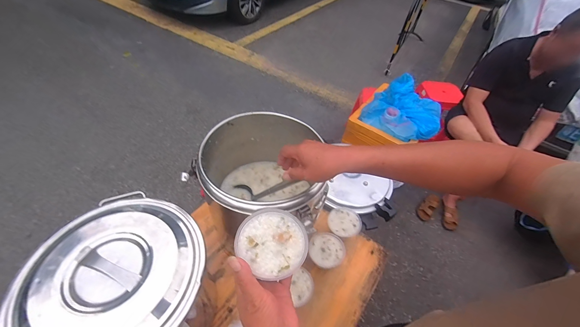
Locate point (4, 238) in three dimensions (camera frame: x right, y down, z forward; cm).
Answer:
(-175.3, 45.7, 156.1)

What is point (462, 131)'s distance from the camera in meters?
1.503

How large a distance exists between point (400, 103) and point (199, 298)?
1.125 metres

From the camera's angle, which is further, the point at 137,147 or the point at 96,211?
the point at 137,147

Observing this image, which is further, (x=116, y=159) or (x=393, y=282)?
(x=116, y=159)

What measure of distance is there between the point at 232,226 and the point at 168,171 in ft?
4.681

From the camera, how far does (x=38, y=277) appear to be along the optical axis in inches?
17.25

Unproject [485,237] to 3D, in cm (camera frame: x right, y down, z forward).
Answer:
(136.6, 51.5, 178.1)

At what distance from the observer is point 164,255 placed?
47.5cm

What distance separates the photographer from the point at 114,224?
50.5 cm

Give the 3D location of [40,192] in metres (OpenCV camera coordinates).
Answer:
(-1.741, 0.202, 1.775)

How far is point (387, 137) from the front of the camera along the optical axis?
3.785 ft

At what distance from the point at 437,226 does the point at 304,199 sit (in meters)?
1.686

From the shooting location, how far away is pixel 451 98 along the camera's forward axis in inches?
81.67

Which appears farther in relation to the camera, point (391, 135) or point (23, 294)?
point (391, 135)

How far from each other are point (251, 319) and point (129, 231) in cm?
31.9

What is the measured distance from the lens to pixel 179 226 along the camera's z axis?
524 mm

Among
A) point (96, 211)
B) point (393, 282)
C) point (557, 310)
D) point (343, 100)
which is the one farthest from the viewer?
point (343, 100)

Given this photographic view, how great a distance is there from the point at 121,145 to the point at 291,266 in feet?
7.425

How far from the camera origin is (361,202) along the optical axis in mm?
950

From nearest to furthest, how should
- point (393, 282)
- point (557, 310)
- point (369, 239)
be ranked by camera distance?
point (557, 310), point (369, 239), point (393, 282)

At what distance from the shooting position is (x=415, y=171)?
0.420 meters

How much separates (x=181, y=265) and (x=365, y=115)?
3.281 ft
